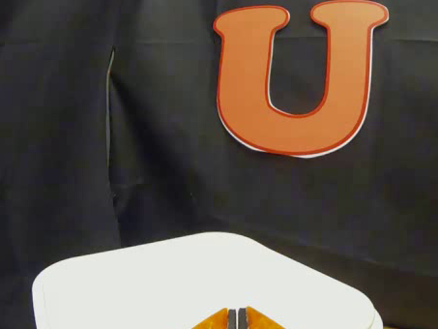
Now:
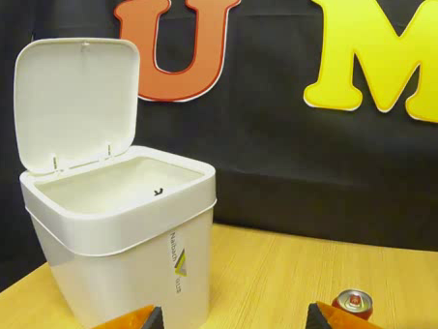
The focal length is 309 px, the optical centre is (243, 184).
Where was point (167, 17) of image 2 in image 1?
[285, 36]
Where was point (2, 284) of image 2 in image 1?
hidden
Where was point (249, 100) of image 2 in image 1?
[403, 163]
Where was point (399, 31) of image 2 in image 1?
out of view
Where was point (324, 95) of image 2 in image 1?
out of view
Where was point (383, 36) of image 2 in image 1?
out of view
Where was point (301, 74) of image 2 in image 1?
out of view
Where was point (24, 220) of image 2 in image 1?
hidden
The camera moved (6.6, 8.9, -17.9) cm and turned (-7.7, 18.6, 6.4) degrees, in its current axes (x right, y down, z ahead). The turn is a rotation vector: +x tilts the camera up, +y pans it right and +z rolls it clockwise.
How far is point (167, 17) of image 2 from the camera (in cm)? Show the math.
Match in image 1: (285, 36)
Lens distortion: too large to triangulate
Depth ≈ 58.5 cm
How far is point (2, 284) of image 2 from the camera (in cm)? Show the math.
Match in image 1: hidden, so can't triangulate
Depth ≈ 66.3 cm
